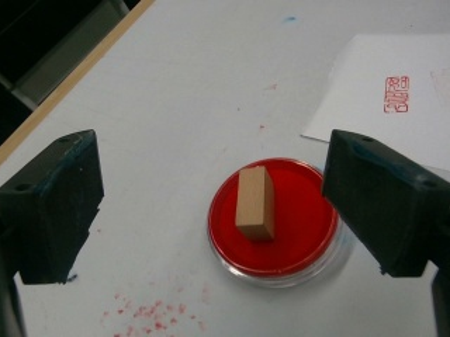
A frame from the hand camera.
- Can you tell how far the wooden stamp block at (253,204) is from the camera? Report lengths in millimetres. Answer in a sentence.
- Relative to the camera, the wooden stamp block at (253,204) sits at a depth of 158mm.
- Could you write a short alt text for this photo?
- A small tan block rests on a round red pad on a white table, between two dark gripper fingers.
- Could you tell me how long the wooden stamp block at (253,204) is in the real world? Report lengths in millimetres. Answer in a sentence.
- In the real world, the longest dimension of the wooden stamp block at (253,204) is about 40mm.
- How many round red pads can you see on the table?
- There is one round red pad.
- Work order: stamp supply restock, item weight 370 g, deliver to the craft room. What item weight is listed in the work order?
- 370 g
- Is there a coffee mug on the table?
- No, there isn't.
